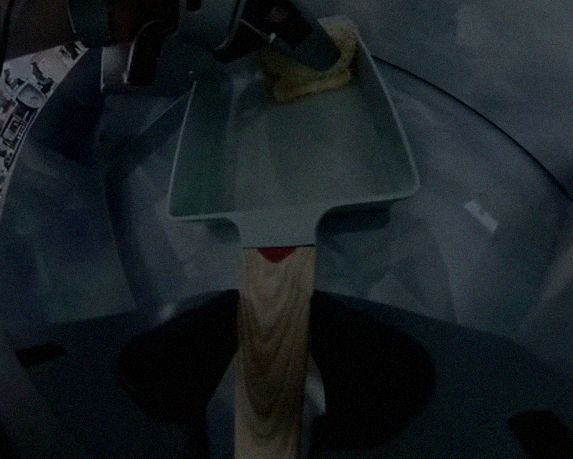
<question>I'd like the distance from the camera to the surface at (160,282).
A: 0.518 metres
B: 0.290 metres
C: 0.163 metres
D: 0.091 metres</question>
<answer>C</answer>
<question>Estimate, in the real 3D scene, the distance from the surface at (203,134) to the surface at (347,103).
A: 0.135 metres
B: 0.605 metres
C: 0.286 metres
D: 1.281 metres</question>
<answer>A</answer>
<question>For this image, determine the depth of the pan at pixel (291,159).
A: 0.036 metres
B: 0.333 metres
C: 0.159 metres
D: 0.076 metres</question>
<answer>C</answer>
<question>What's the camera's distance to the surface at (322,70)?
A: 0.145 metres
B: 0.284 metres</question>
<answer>A</answer>
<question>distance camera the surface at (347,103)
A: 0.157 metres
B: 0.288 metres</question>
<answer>A</answer>
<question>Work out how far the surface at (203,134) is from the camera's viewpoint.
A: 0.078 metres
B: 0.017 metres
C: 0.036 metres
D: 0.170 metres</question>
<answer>D</answer>
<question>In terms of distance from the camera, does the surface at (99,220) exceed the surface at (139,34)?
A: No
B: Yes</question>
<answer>B</answer>
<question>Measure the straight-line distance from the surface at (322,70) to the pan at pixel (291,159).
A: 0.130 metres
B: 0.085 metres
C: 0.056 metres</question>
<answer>B</answer>
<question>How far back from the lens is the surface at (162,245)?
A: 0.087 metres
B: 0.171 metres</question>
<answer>B</answer>
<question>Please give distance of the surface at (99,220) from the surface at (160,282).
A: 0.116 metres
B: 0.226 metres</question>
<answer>A</answer>
